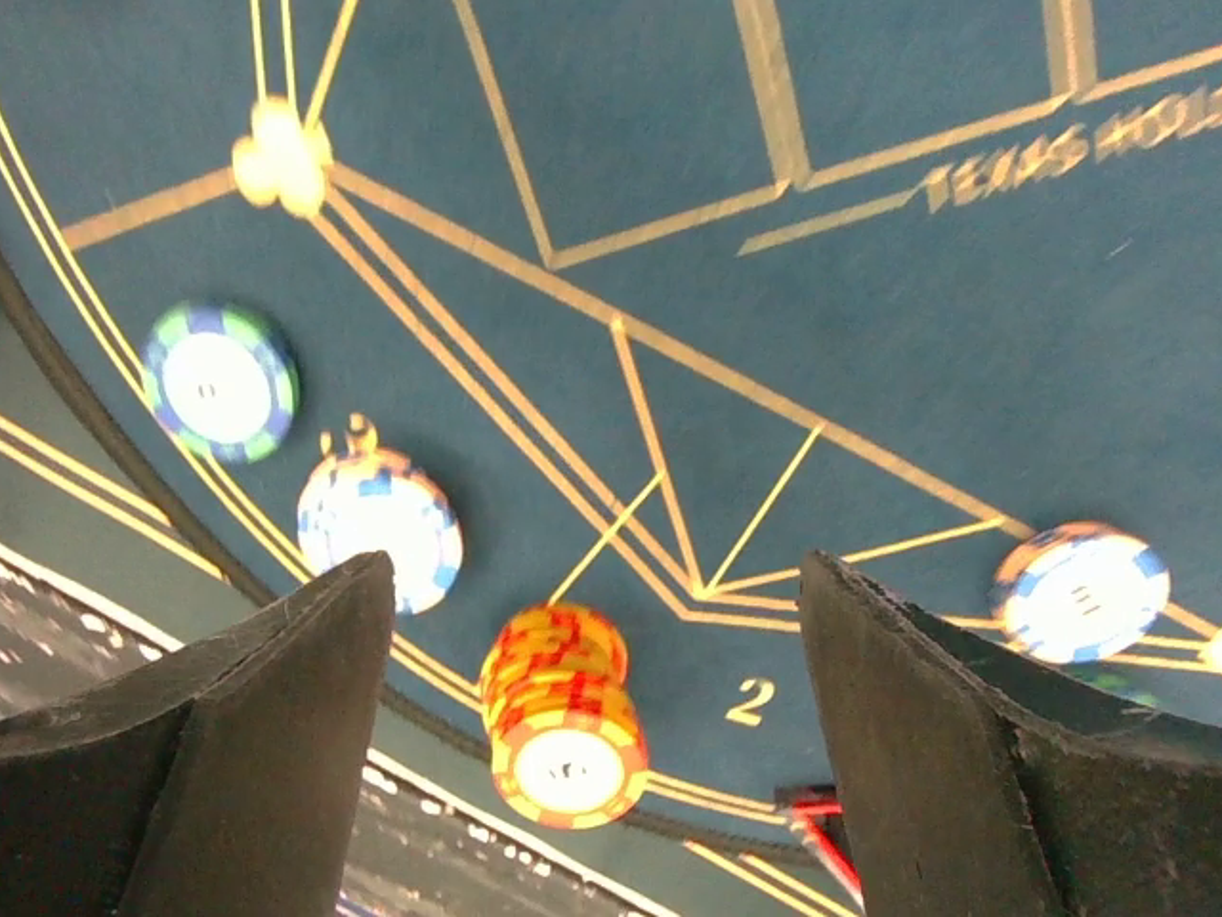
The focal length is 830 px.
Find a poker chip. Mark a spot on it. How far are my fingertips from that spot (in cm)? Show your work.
Where the fingertips would meet: pixel (591, 617), depth: about 14.8 cm
Poker chip: pixel (218, 363), depth: about 21.0 cm
Forward = object depth - fingertip depth = 21.0 - 14.8 = 6.2 cm
Right of the fingertips: about -9.5 cm
Down from the fingertips: about -5.3 cm
Straight-line distance = sqrt(forward^2 + right^2 + down^2) = sqrt(6.2^2 + (-9.5)^2 + (-5.3)^2) = 12.5 cm
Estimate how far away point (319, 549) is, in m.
0.219
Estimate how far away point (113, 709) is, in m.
0.078
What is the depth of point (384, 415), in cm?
22.4
